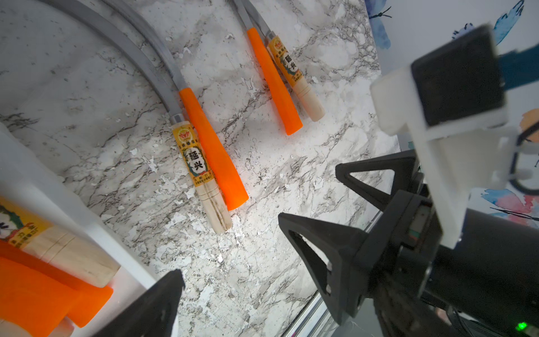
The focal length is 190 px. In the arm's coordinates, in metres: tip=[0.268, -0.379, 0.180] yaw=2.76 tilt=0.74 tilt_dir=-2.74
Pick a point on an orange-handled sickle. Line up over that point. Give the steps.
Orange-handled sickle: pixel (229, 180)
Going straight down, the gripper lands at: (199, 218)
Error right in the image ≈ 0.031 m
Error up in the image ≈ 0.043 m
Image right, in the arm's axes = (cos(yaw), sin(yaw)) = (cos(2.76), sin(2.76)) = (-0.928, 0.372)
Image up, in the arm's axes = (-sin(yaw), cos(yaw)) = (-0.372, -0.928)
Move = error right × image right + error up × image up = 0.031 × (-0.928, 0.372) + 0.043 × (-0.372, -0.928) = (-0.045, -0.028) m
Target = tip + move = (0.268, -0.379) + (-0.045, -0.028) = (0.223, -0.407) m
Length of the move = √((-0.045)² + (-0.028)²) = 0.053 m
Lined up before moving (within 0.02 m)? 0.053 ≥ 0.02, so no
